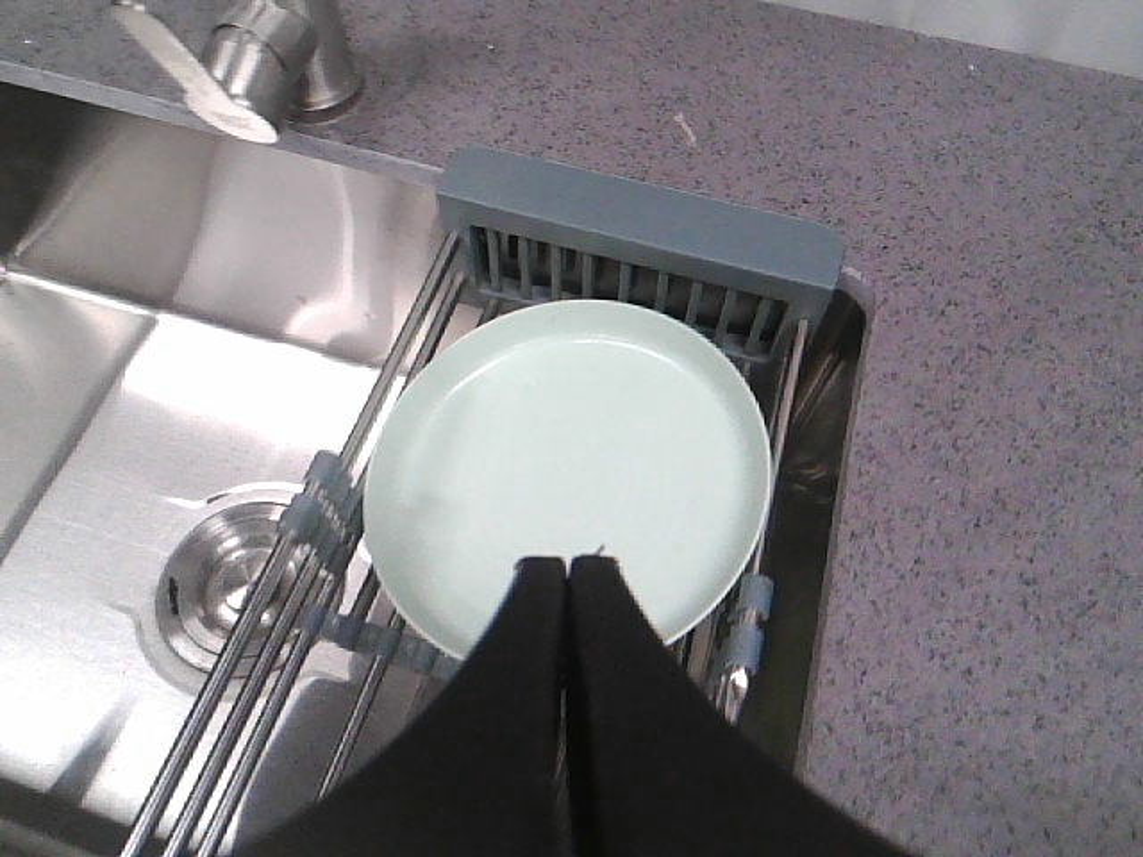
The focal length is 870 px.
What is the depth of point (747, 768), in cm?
6.9
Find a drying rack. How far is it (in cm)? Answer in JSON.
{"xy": [542, 231], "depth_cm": 41.3}
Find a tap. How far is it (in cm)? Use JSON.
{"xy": [275, 61], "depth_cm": 39.3}
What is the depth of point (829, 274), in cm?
39.7
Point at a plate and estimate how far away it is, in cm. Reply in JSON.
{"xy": [577, 427], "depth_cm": 39.7}
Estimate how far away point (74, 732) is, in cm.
49.0
